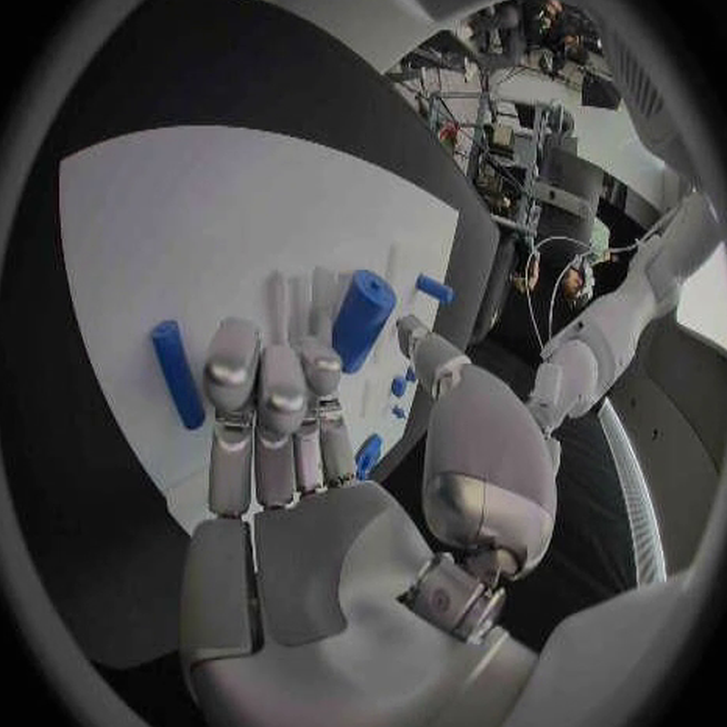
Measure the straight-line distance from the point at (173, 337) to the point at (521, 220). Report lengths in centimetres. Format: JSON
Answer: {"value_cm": 138.9}
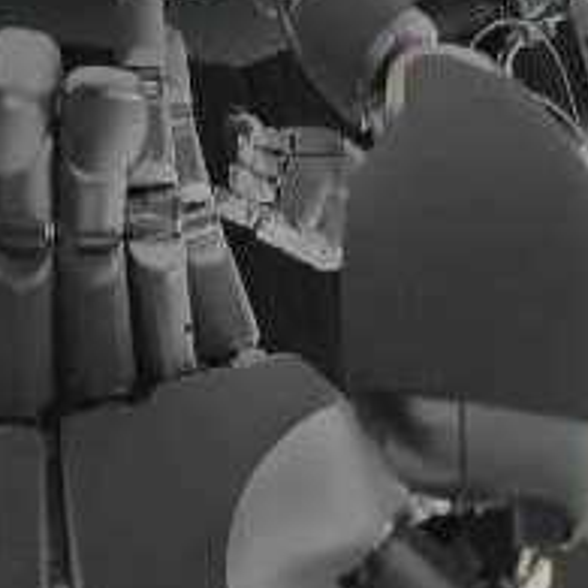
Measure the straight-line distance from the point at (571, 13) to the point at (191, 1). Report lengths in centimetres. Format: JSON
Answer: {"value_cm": 121.3}
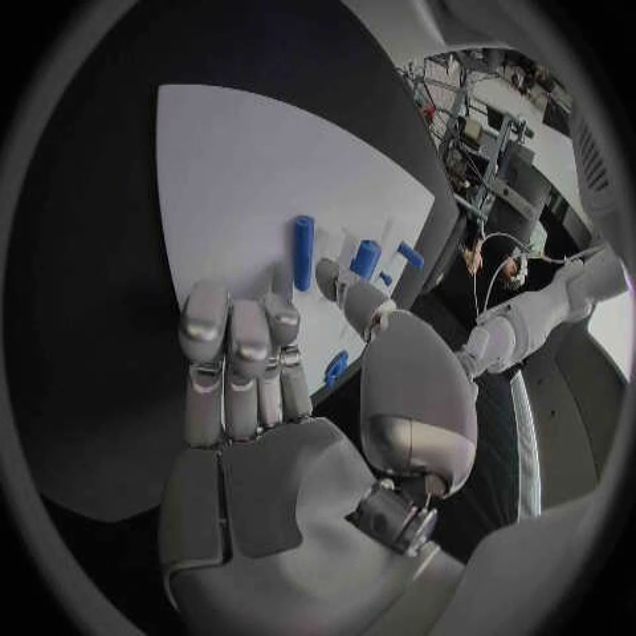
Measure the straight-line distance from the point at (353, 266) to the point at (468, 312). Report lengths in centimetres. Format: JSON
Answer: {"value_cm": 282.3}
